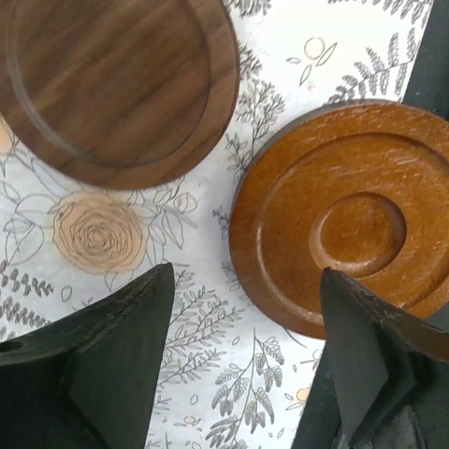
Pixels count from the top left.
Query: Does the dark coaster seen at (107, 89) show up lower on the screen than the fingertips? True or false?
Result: False
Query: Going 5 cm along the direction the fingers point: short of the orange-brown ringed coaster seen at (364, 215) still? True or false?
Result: False
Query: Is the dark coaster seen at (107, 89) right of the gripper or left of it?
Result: left
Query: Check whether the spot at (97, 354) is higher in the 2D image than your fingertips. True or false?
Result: False
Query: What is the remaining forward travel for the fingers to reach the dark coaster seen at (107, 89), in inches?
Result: 1.9
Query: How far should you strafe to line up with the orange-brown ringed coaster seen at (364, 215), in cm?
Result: right: 4.9
